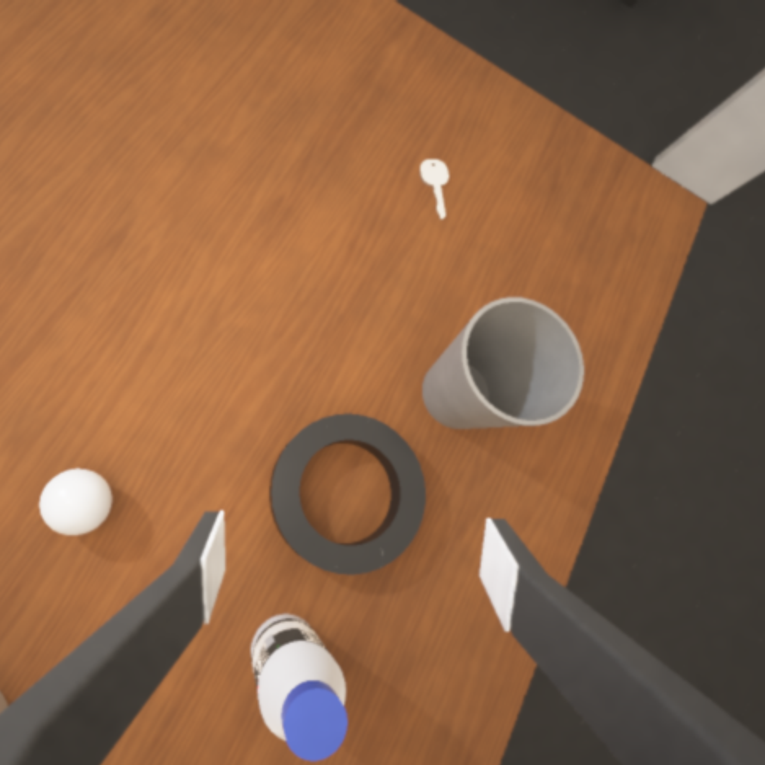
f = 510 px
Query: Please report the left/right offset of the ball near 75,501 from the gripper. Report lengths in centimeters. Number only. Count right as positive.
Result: -16.6
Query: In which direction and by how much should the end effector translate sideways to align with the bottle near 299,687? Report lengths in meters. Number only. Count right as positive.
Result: -0.021
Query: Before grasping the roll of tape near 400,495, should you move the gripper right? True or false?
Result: true
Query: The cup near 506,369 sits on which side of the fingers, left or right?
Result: right
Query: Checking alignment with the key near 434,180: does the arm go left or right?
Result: right
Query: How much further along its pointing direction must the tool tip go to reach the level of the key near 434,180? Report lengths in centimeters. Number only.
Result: 37.4
